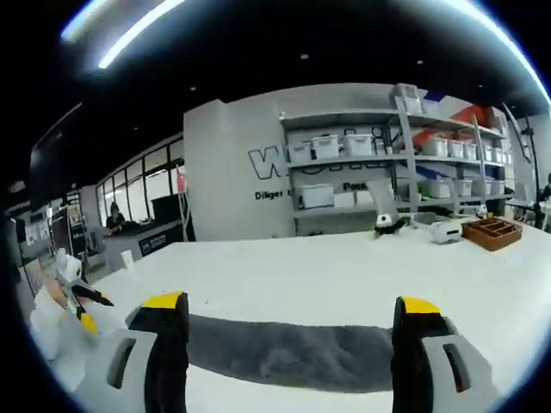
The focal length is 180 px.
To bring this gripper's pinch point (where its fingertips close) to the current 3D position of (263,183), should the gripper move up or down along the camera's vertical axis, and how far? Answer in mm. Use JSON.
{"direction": "up", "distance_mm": 509}

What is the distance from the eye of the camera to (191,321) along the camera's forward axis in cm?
32.6

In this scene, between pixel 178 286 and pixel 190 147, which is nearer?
pixel 178 286

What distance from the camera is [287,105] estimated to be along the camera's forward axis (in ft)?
7.809

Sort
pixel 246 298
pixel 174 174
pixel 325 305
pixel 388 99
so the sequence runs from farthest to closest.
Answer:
pixel 174 174 > pixel 388 99 > pixel 246 298 > pixel 325 305

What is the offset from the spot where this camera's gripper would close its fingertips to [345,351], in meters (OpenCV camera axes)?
(0.084, 0.164, 0.091)

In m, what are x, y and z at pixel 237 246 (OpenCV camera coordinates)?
(-0.258, 0.170, 0.934)

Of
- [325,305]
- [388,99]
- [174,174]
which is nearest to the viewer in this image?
[325,305]

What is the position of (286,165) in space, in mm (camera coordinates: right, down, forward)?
(4, -545, 1979)

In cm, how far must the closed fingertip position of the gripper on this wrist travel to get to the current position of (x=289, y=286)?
39.7

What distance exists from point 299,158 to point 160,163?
3312 millimetres

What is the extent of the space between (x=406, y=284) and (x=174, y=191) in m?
4.121

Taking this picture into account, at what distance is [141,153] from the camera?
3.328 meters

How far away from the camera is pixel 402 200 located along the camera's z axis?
6.782ft

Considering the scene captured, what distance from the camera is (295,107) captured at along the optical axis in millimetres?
2375

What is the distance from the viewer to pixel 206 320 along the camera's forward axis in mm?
335

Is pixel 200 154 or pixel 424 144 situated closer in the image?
pixel 424 144

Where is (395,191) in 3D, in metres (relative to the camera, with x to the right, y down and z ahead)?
(1.595, -0.337, 2.295)

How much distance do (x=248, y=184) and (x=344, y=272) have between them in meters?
2.350

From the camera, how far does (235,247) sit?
0.926m

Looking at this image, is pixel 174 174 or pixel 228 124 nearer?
pixel 228 124

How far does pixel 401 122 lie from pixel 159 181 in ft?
15.163

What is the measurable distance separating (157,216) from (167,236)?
1.620 metres

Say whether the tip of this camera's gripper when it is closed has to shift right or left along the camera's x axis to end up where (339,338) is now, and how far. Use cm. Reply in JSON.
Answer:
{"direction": "right", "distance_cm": 8.1}

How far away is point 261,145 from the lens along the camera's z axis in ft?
8.349

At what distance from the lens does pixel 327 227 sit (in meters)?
2.545

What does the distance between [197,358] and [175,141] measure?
4121 mm
